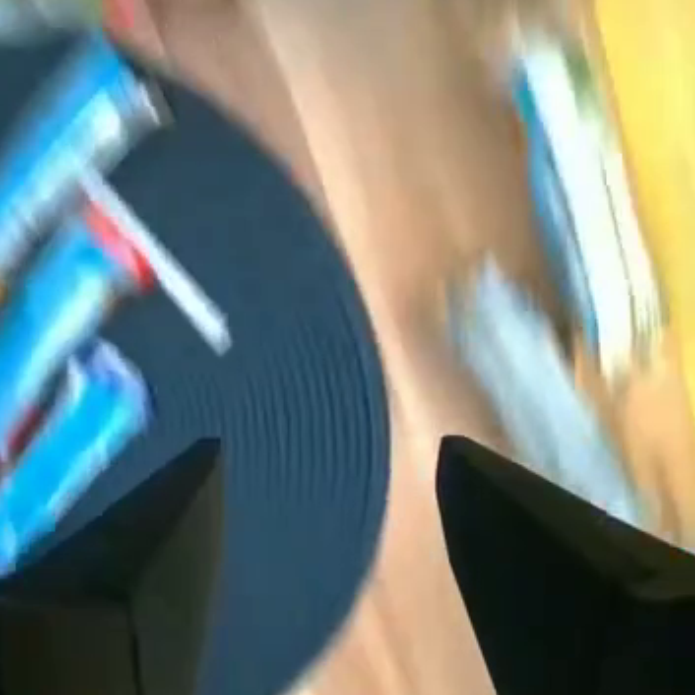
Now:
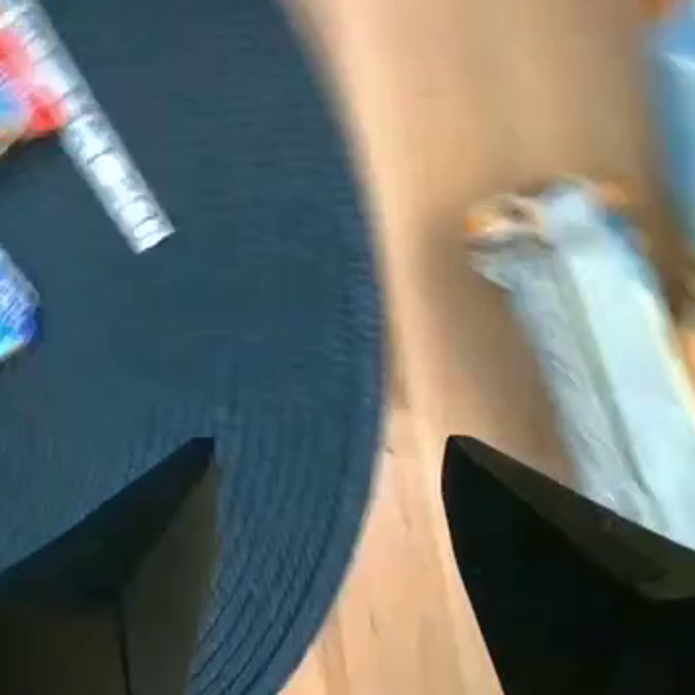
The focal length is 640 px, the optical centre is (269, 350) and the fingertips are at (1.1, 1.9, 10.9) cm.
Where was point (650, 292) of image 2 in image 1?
[546, 336]
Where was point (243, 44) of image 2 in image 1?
[263, 197]
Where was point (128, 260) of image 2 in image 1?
[212, 358]
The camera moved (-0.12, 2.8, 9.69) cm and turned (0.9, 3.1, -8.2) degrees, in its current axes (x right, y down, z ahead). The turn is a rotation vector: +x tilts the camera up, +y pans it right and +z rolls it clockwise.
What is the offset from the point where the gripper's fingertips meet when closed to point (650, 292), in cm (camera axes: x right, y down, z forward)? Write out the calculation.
In image 1: (546, 336)
Lens distortion: small
With the camera's turn undone = (546, 336) rotated by (-0.9, -3.1, 8.2) degrees = (504, 383)
Parallax in x = 504 - 650 = -146 px
Pixels from centre = 504 - 269 = 235 px
Depth = (focal length * move right - pixels from centre * move ahead) / parallax = (640 * (-0.12) - 235 * 9.69) / (-146) = (-76.8 - 2277.15) / (-146) = -2353.95 / (-146) = 16.1 cm
Right of the camera = (x - centre x) * depth / focal length = (650 - 269) * 16.1 / 640 = 9.6 cm
Down from the camera = (y - centre y) * depth / focal length = (292 - 350) * 16.1 / 640 = -1.5 cm
From the fingertips = (right, down, depth) - fingertips = (9.6, -1.5, 16.1) - (1.1, 1.9, 10.9) = (8.5, -3.4, 5.2) cm
Would the fingertips close on that exact spot? no
